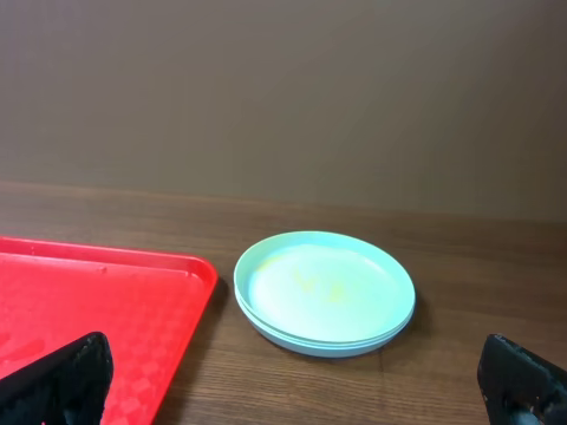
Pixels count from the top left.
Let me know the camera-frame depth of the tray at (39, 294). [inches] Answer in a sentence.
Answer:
That's 15.7 inches.
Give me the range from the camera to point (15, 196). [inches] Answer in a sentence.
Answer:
The camera is 24.3 inches from point (15, 196).
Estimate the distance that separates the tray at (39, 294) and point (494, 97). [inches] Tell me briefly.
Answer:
roughly 23.5 inches
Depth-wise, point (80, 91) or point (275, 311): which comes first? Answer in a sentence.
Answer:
Point (275, 311) is the nearer one.
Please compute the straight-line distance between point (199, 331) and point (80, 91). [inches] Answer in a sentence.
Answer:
The distance is about 16.9 inches.
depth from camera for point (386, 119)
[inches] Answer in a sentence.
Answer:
Its depth is about 21.2 inches.
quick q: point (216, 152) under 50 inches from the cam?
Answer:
Yes
